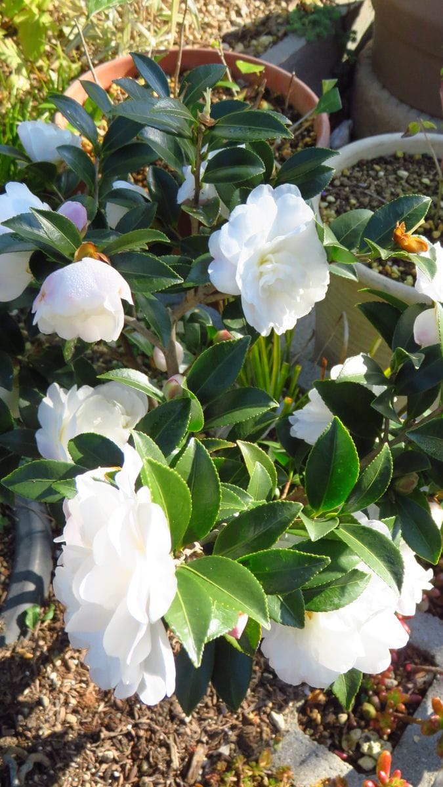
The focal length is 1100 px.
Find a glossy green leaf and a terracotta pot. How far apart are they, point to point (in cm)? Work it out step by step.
Glossy green leaf: at (200, 489), depth ~ 47.3 cm
Terracotta pot: at (204, 58), depth ~ 107.6 cm
Gap in the image plane ~ 37.0 cm
Depth gap = 107.6 - 47.3 = 60.3 cm
Total distance = sqrt(gap in the image plane**2 + depth gap**2) = sqrt(37.0**2 + 60.3**2) = 70.7 cm
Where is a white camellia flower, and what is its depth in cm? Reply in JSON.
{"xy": [117, 582], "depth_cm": 42.4}
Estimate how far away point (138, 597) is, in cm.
41.6
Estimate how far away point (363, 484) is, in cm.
51.2
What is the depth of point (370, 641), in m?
0.508
